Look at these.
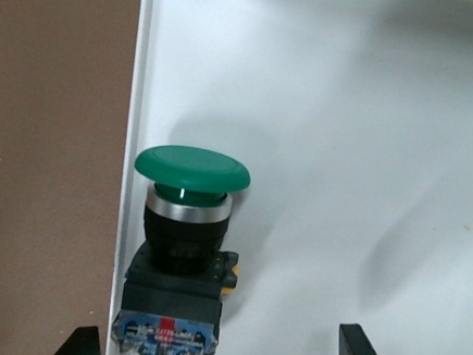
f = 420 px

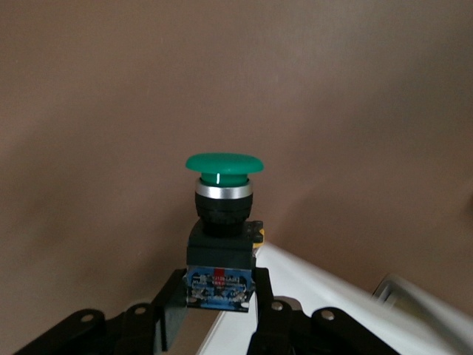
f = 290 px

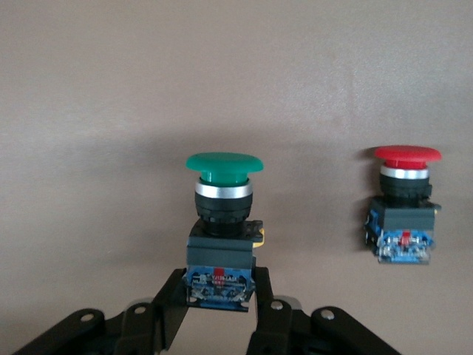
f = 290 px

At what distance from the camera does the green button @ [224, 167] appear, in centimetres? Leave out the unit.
13.8
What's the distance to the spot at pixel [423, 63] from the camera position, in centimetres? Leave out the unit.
19.2
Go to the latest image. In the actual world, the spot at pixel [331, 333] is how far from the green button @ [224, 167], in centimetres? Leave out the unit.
8.1
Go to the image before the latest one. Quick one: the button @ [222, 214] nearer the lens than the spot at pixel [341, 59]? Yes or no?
yes
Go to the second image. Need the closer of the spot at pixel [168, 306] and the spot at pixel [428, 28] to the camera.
spot at pixel [168, 306]
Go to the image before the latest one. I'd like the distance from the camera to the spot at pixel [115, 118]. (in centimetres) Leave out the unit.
31.9
